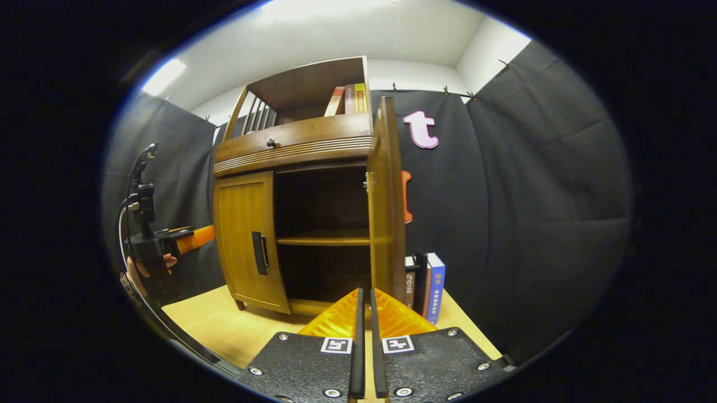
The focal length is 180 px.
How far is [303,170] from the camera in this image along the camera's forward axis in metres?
0.468

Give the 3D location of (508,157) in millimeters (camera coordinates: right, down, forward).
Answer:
(803, -299, 686)

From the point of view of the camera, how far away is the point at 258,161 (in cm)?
45.6

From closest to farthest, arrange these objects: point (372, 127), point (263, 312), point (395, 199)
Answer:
point (395, 199)
point (372, 127)
point (263, 312)

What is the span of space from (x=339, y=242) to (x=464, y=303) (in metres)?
0.937

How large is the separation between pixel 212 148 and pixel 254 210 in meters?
1.114

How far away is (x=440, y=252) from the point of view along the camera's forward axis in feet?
2.758

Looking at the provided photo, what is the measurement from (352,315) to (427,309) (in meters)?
0.502

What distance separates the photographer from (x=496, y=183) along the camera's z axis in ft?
2.561

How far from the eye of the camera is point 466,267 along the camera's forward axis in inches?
31.88

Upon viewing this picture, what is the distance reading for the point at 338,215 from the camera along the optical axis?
0.836m

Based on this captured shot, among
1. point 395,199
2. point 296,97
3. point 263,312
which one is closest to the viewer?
point 395,199

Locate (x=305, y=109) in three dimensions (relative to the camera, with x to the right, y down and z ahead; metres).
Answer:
(-0.312, -0.628, 0.852)

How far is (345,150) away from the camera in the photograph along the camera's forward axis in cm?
43.0

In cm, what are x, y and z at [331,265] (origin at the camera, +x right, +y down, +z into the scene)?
(-14.5, 34.2, 86.6)

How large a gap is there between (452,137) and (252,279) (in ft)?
3.993

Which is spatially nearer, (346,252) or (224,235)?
(224,235)

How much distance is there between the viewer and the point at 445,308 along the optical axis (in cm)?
53.7

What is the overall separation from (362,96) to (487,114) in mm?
819

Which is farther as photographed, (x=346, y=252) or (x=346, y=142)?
(x=346, y=252)

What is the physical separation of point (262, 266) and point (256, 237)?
0.100 m

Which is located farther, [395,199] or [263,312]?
[263,312]

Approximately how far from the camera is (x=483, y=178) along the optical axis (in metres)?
0.822
